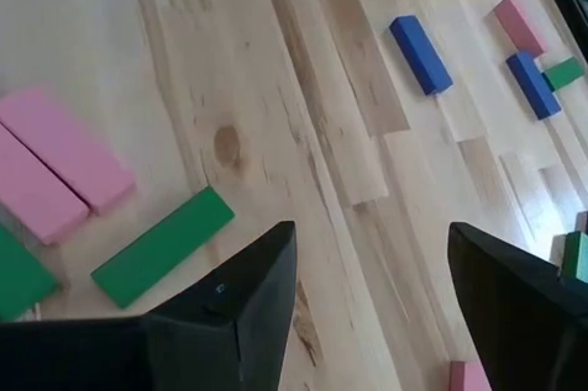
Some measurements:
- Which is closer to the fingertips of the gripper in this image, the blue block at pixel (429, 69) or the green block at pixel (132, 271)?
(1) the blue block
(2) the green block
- (2)
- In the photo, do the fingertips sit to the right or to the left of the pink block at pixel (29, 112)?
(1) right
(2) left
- (1)
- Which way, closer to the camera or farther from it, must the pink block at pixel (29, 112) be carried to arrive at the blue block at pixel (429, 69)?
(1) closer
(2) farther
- (2)
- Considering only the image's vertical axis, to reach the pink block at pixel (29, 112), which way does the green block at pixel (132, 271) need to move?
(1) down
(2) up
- (2)
